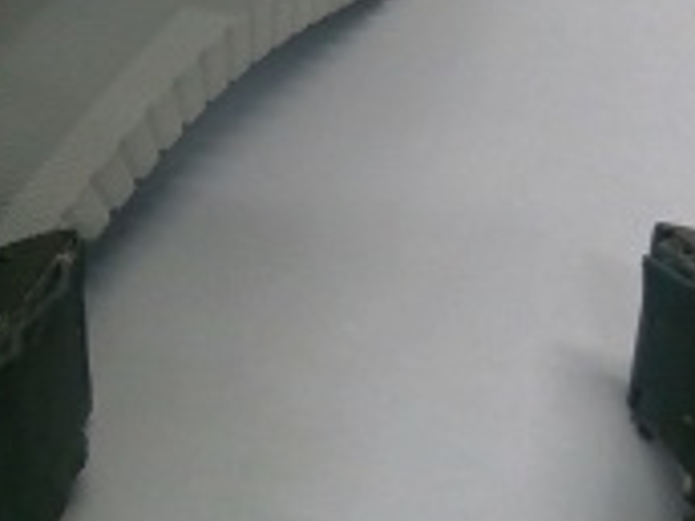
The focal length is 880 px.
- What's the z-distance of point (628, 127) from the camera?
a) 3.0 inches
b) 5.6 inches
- b
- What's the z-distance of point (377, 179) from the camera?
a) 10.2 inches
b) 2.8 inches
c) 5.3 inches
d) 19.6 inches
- c
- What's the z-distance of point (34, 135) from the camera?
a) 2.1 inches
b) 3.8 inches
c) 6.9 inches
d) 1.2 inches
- b
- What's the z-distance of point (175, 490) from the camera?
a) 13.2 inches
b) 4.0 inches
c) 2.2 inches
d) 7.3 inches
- b
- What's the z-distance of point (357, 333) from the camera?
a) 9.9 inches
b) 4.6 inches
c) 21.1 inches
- b
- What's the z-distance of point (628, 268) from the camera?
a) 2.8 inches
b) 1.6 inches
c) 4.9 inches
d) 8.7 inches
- c
